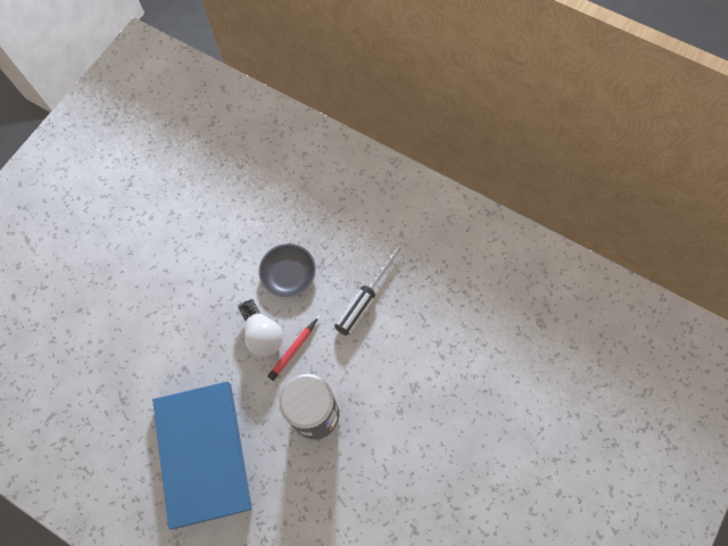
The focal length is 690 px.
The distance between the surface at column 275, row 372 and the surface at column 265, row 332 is 6.2 cm.
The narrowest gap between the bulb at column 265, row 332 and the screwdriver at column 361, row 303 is 7.3 cm.
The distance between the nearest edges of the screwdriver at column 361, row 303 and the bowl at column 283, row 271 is 6.1 cm.
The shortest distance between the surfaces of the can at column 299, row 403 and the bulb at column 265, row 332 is 6.7 cm.
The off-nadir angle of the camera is 20°.
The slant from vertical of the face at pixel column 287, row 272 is 90°.
